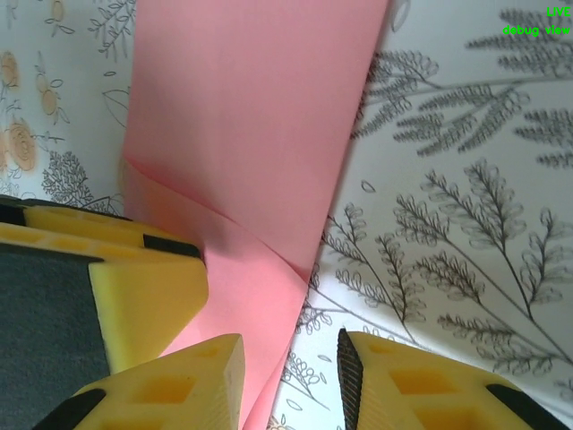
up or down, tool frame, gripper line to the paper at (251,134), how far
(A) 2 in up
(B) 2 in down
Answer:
(A)
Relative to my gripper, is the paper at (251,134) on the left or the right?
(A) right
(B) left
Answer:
(B)
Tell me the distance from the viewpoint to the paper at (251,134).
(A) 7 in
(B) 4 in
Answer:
(B)
